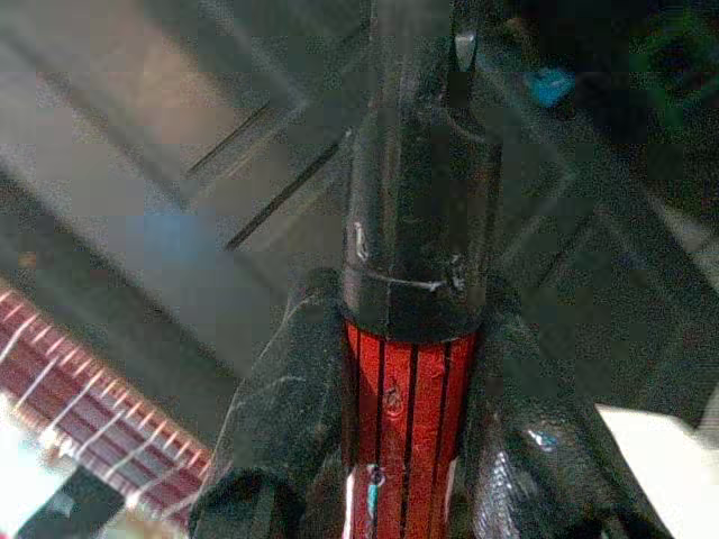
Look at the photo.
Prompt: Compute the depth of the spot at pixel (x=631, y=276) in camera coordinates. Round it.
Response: 92 cm

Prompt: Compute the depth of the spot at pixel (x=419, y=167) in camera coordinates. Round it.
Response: 6 cm

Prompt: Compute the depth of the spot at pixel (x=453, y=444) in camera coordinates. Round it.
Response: 7 cm

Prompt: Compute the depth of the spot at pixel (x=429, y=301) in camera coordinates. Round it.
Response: 6 cm

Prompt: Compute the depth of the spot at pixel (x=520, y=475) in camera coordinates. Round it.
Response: 6 cm

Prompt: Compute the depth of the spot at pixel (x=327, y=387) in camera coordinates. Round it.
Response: 6 cm

